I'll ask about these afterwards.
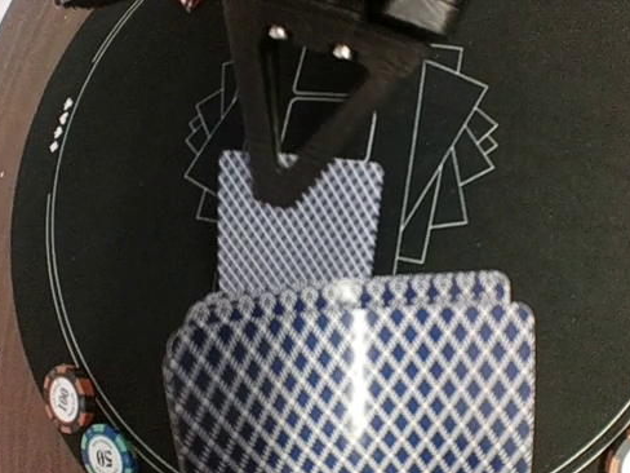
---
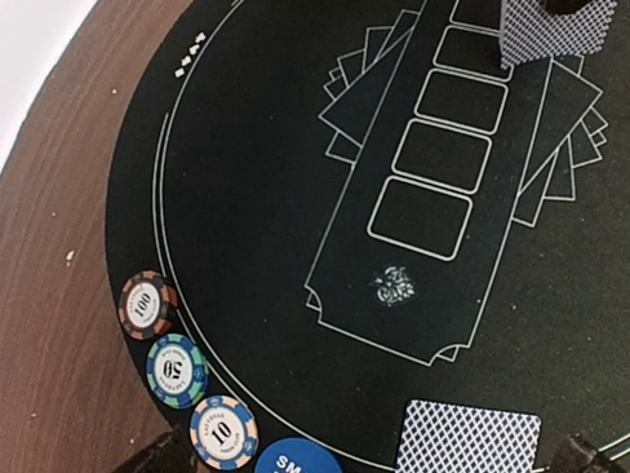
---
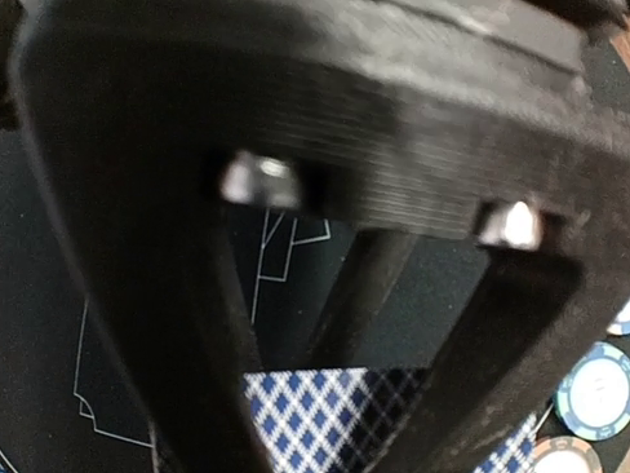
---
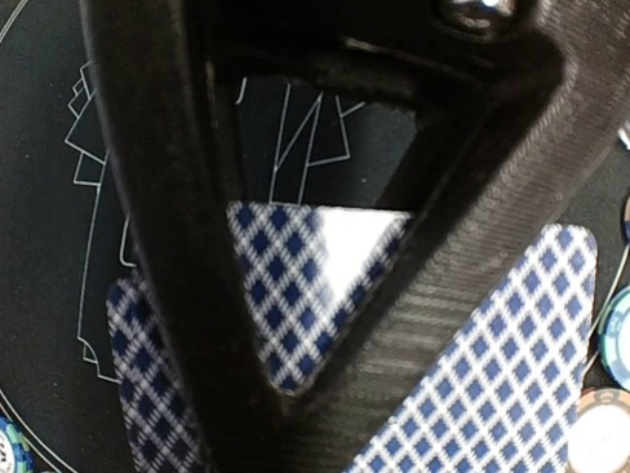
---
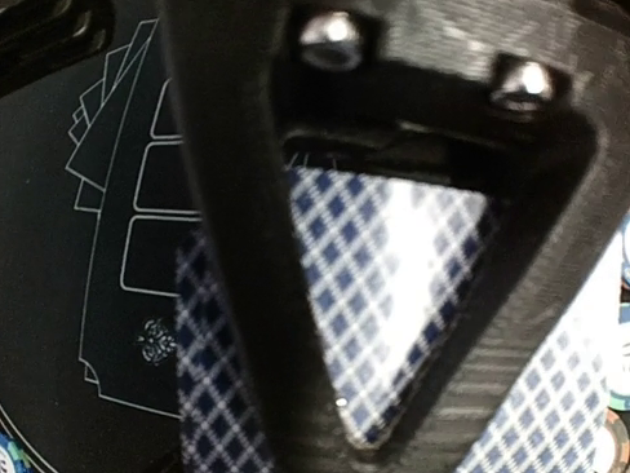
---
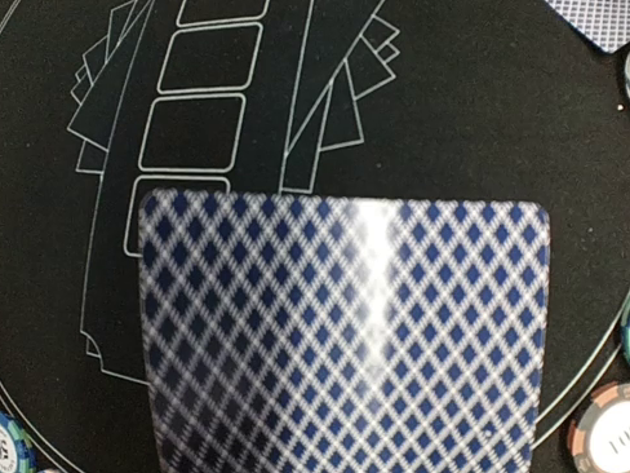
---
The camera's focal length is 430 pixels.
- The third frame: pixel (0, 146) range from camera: 23 cm.
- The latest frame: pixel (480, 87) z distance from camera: 15 cm.
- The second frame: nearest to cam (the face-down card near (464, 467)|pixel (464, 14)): The face-down card near (464, 467).
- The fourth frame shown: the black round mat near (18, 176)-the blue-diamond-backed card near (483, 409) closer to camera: The blue-diamond-backed card.
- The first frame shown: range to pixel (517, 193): 18 cm.
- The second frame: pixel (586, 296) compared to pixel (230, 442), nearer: Pixel (586, 296).
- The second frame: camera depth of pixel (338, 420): 20 cm.
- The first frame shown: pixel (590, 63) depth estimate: 18 cm.
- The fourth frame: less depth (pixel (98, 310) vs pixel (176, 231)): Pixel (176, 231).
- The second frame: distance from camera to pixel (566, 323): 17 cm.
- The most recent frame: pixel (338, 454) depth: 6 cm.
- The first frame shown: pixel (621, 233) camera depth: 16 cm.
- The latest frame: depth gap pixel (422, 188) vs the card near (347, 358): 8 cm.
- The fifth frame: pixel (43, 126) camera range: 22 cm.
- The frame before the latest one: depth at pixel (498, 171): 7 cm.
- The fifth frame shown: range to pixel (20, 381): 18 cm.
